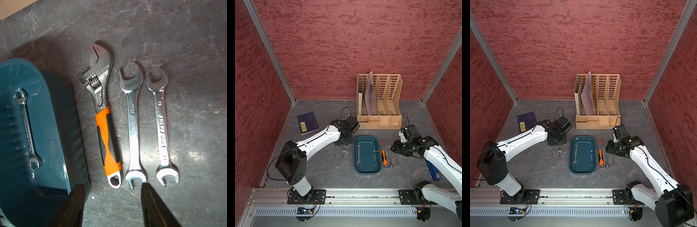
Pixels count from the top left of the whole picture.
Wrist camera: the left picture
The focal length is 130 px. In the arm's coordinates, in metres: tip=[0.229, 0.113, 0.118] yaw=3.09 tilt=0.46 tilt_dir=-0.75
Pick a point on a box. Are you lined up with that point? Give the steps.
Box: at (56, 123)
Going straight down, the gripper lands at: (138, 141)
Offset right in the picture ~ -0.088 m
Offset up in the picture ~ 0.032 m
Picture right, in the arm's axes = (cos(yaw), sin(yaw)) = (cos(3.09), sin(3.09)) = (-0.999, 0.052)
Picture up, in the arm's axes = (-sin(yaw), cos(yaw)) = (-0.052, -0.999)
Move = offset right * picture right + offset up * picture up = -0.088 * (-0.999, 0.052) + 0.032 * (-0.052, -0.999) = (0.086, -0.037) m
New position = tip + move = (0.229, 0.113) + (0.086, -0.037) = (0.315, 0.076) m
Distance to move = sqrt(0.086**2 + (-0.037)**2) = 0.094 m
Lined up (within 0.02 m)? 0.094 >= 0.02, so no
